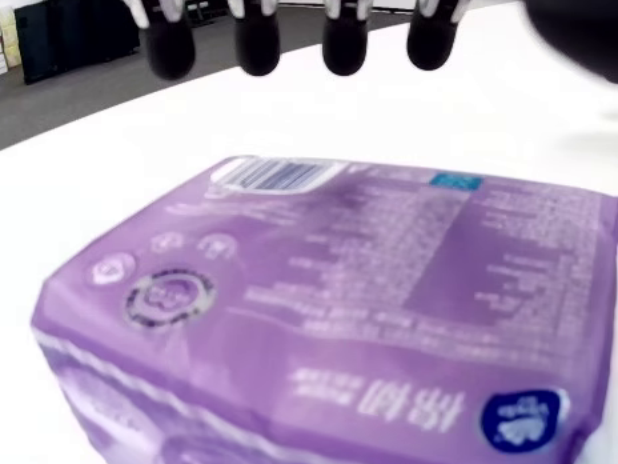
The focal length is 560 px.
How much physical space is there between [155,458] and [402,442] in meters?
0.08

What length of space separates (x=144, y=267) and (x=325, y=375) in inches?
2.45

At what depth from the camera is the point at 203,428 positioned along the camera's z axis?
107 millimetres

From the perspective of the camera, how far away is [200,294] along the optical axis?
12.5 centimetres

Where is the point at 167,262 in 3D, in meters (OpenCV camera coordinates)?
(-0.036, 0.008, 0.138)

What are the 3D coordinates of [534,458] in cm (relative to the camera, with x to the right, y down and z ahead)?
(3.4, 3.5, 7.4)

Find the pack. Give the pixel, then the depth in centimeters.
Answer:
(349,314), 10.9 centimeters

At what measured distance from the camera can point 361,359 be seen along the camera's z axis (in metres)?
0.10

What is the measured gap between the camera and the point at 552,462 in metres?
0.07

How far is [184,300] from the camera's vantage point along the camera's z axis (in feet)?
0.41

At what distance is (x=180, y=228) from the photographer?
5.90 inches

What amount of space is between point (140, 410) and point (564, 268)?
3.94 inches

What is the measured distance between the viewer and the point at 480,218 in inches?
5.24

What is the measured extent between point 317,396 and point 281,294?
3.0cm

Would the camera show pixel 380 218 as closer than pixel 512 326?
No

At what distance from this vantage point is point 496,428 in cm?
7.9

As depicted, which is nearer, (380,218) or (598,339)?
(598,339)
